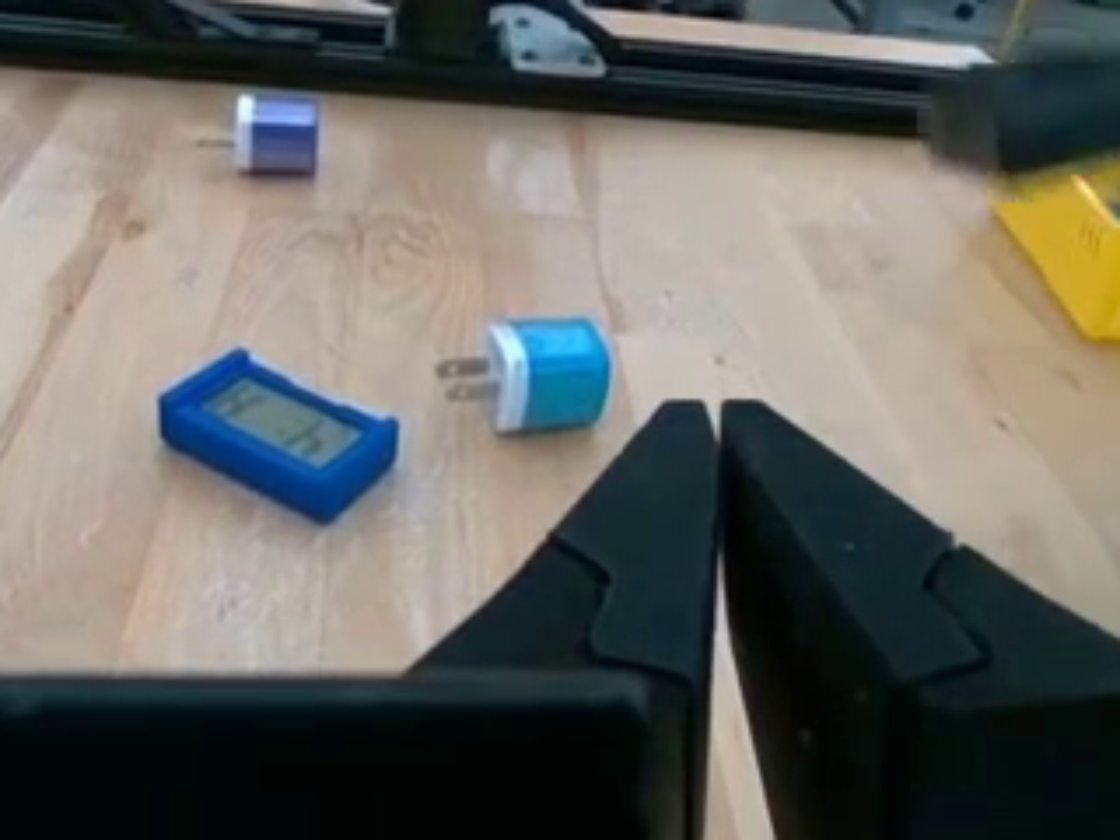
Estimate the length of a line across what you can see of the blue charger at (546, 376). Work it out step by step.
Physical span ≈ 5.4 cm
Edges: (442, 376), (610, 376)
Apparent span = 610 − 442 = 168 px
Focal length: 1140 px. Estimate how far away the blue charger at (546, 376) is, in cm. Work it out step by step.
Depth = focal length × physical span ÷ apparent span = 1140 × 5.4 ÷ 168 = 36.6 cm
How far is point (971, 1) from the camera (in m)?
3.61
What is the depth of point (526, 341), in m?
0.35
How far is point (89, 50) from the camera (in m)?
0.55
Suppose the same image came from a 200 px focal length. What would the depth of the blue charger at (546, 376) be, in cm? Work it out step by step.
Depth = focal length × physical span ÷ apparent span = 200 × 5.4 ÷ 168 = 6.4 cm
